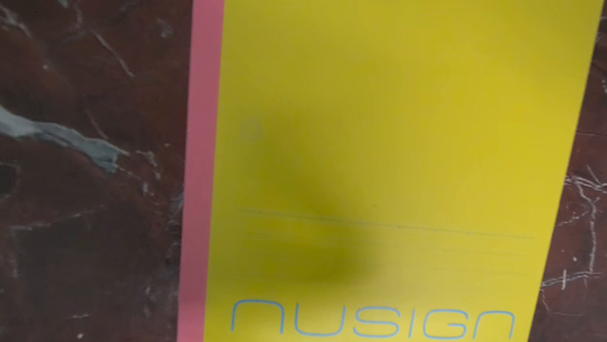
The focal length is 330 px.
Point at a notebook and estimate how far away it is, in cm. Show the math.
Position in the image: (392, 49)
Edge pixels: (188, 121), (573, 137)
Size in pixels = √((573 − 188)² + (137 − 121)²) = 385 px
Real size ≈ 15.4 cm
Depth = focal length × real size / size in pixels = 330 × 15.4 / 385 = 13.2 cm
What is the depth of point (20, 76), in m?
0.104
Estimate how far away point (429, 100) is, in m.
0.127
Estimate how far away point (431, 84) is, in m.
0.126
